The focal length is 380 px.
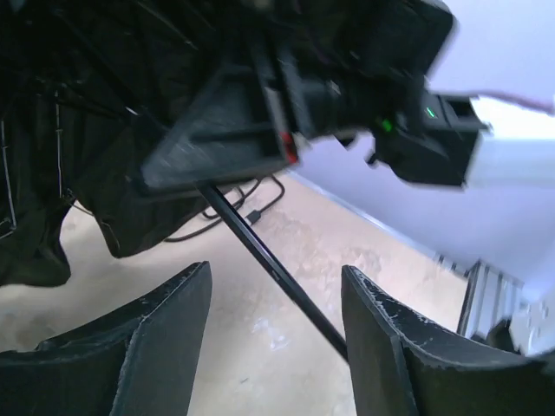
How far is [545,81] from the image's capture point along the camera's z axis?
569 mm

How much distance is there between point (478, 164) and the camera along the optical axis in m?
0.286

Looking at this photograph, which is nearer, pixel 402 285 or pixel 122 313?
pixel 122 313

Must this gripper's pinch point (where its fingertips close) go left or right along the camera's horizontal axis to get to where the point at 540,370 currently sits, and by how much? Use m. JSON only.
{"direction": "right", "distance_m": 0.026}

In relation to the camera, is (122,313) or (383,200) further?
(383,200)

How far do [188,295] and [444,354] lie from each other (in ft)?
0.250

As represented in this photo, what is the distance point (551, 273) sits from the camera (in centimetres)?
72.1

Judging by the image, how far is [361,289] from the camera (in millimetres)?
110

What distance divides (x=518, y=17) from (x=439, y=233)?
430 mm

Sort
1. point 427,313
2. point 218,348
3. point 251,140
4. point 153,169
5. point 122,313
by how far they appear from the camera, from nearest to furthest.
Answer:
1. point 122,313
2. point 153,169
3. point 251,140
4. point 218,348
5. point 427,313

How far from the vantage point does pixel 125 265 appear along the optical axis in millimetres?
595

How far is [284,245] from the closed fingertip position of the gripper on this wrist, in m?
0.553

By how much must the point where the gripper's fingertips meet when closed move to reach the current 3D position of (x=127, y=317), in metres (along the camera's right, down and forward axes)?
(-0.035, 0.001, -0.058)

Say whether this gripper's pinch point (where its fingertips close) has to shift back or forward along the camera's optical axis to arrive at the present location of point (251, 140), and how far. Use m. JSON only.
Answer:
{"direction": "forward", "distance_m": 0.080}

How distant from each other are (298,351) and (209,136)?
428mm

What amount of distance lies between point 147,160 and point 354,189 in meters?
0.704

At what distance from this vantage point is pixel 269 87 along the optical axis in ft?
0.759

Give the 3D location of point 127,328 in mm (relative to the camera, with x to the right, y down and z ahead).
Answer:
(-33, 26, 83)

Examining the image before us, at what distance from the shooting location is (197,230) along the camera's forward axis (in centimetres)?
67.9

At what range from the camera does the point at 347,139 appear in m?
0.315

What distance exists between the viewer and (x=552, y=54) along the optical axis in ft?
1.794

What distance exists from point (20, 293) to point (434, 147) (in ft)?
1.831

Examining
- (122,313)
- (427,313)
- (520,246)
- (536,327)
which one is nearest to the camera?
(122,313)

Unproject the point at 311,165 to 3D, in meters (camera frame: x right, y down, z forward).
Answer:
(0.082, -0.100, 0.892)

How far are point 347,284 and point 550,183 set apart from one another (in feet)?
0.855

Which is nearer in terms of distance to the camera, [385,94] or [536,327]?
[385,94]

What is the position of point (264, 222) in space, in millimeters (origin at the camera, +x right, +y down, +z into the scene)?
(-24, 28, 733)
